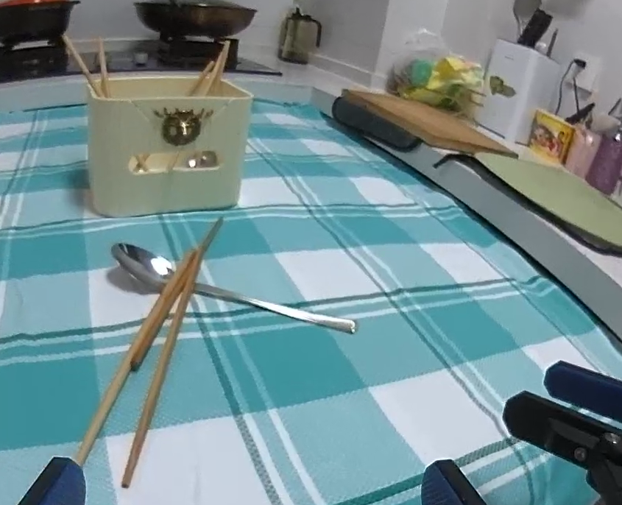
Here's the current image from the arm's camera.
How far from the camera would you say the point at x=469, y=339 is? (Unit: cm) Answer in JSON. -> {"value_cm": 37.1}
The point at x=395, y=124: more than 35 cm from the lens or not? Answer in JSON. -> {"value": true}
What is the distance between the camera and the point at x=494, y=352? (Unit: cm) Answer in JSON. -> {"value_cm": 36.1}
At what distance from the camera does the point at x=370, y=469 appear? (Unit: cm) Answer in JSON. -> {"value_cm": 23.4}
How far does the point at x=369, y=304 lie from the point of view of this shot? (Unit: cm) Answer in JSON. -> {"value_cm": 38.3}
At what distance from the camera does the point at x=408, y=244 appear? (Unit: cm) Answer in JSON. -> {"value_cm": 50.1}
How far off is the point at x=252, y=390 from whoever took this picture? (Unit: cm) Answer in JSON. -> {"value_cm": 27.0}
